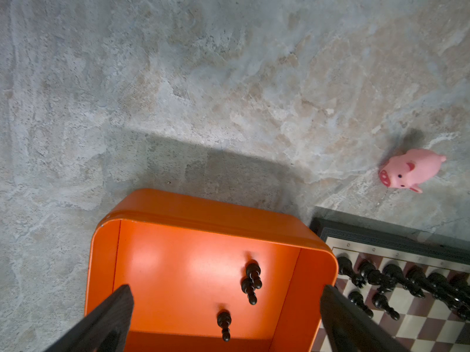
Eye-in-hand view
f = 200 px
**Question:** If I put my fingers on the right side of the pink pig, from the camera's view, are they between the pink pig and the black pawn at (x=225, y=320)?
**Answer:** No.

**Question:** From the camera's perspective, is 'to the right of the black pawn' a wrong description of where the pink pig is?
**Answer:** No.

